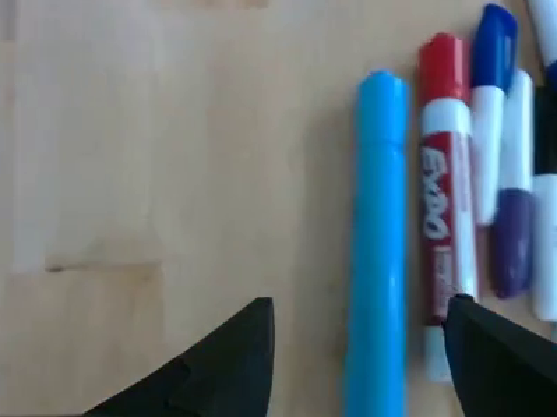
Is the purple-capped marker at [513, 226] within 4 cm of the gripper's fingertips in a straight line? Yes or no?
Answer:
No
Picture-wise, does getting the red-capped marker at [447, 226] to the blue marker at [376, 325] require moving it down or up?
Answer:
Down
Toward the purple-capped marker at [513, 226]: must the blue marker at [376, 325] shift left or right in the frame?
Answer:
Right
In the wrist camera image, does the blue cap at [493, 46] need to be moved right or left to be at the blue marker at [376, 325]?
Answer:
Left
Tell me: right or left, which direction moves the gripper toward the red-capped marker at [447, 226]?
Answer:
Right
To reach the blue cap at [493, 46], which vertical direction in the picture must the red-capped marker at [447, 226] travel?
Answer:
Up
